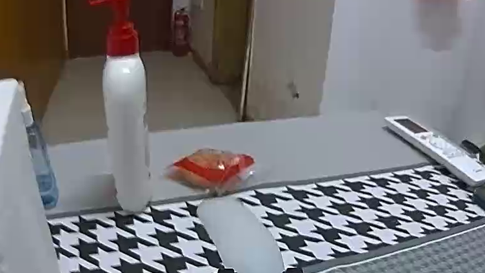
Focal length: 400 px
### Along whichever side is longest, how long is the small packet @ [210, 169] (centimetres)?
8.3 centimeters

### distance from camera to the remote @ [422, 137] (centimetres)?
53.2 centimeters

